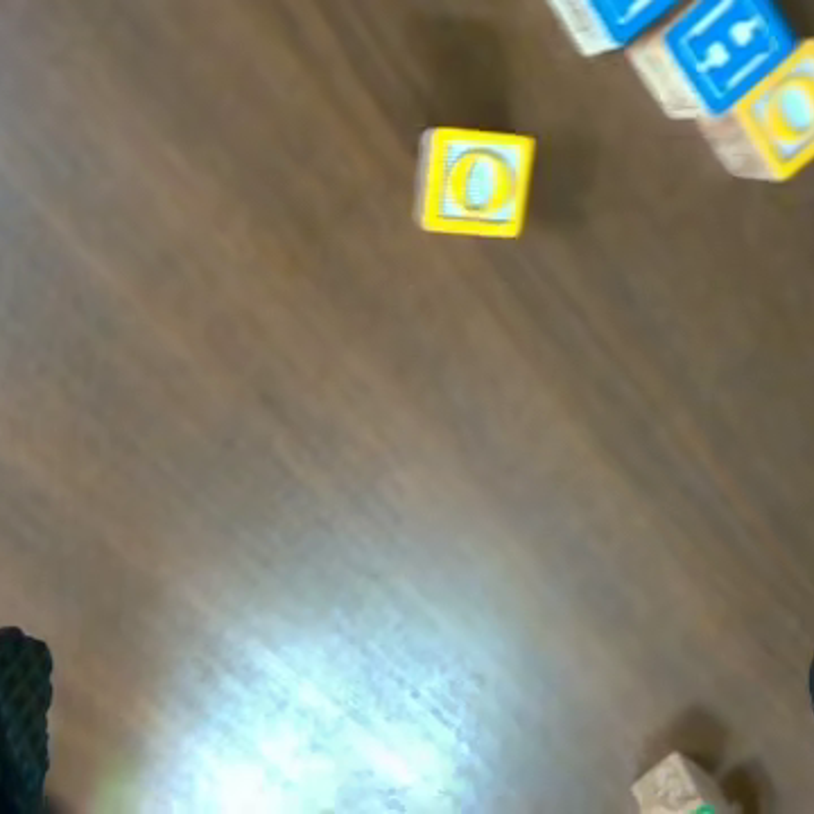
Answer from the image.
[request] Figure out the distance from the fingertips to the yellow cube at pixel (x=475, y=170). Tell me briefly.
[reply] My estimate: 16.4 cm.
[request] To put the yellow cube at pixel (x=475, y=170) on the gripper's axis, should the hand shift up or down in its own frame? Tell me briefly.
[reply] Shift up.
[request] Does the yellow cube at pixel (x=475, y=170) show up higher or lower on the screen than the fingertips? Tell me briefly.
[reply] In the picture, the yellow cube at pixel (x=475, y=170) appears higher than the fingertips.
